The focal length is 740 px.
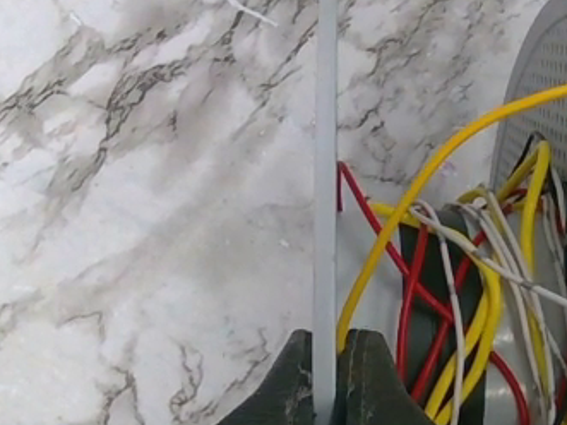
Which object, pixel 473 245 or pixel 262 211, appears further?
pixel 262 211

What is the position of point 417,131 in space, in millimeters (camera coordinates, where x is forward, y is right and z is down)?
(319, 58, -35)

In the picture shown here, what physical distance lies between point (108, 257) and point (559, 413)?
0.677 feet

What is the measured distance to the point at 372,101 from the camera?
1.048ft

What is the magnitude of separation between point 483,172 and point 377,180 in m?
0.047

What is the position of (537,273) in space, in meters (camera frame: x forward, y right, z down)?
(0.169, 0.060, 0.014)

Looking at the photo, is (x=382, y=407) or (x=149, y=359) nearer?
(x=382, y=407)

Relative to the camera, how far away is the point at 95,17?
31.8cm

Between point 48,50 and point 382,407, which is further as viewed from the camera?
point 48,50

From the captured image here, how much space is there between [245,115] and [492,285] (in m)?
0.176

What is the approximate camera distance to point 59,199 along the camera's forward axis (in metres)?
0.312

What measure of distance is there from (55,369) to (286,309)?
95mm

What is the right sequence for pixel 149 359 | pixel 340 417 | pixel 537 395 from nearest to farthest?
pixel 340 417
pixel 537 395
pixel 149 359

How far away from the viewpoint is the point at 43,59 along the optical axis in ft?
1.037

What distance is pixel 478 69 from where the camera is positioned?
322 millimetres

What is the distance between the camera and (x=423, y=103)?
32.0 cm

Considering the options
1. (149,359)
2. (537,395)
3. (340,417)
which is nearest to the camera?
(340,417)

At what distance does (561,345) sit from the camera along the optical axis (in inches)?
6.21

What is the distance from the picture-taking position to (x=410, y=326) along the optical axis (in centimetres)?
16.4

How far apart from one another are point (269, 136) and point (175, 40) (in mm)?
55

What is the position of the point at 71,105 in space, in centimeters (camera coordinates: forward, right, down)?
(31.5, -8.4, -4.3)

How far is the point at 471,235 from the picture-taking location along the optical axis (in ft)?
0.583

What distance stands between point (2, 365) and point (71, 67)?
0.401 ft
